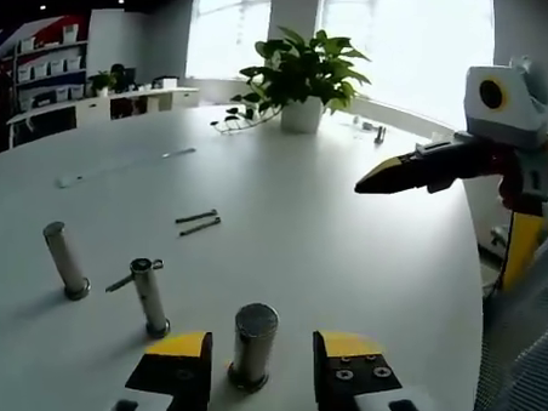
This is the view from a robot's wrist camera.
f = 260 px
- true distance the spot at pixel (95, 399) to the spot at pixel (158, 86): 160 inches.
- distance camera to the spot at pixel (406, 324): 7 inches.
- 3D dist the spot at pixel (395, 123) to the spot at pixel (146, 175): 88 inches.
- the spot at pixel (323, 9) z distance from camera: 82 inches.
- the spot at pixel (158, 86) distance from viewpoint: 130 inches.
- camera range to the spot at pixel (395, 123): 81 inches.
- the spot at pixel (103, 141) distance from viewpoint: 22 inches.
- the spot at pixel (95, 399) z distance from camera: 4 inches.
